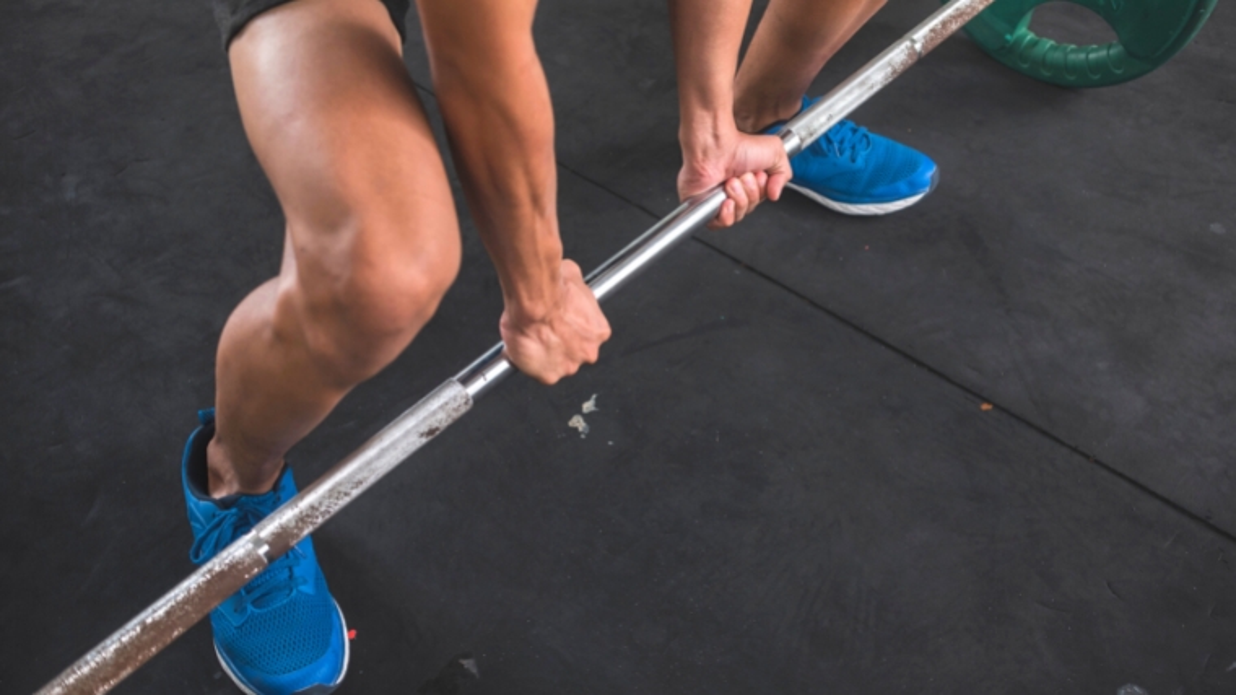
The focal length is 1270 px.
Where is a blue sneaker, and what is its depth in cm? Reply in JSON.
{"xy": [861, 171], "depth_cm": 149.5}
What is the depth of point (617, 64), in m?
1.755
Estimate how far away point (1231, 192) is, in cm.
156.1
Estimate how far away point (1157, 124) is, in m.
1.656
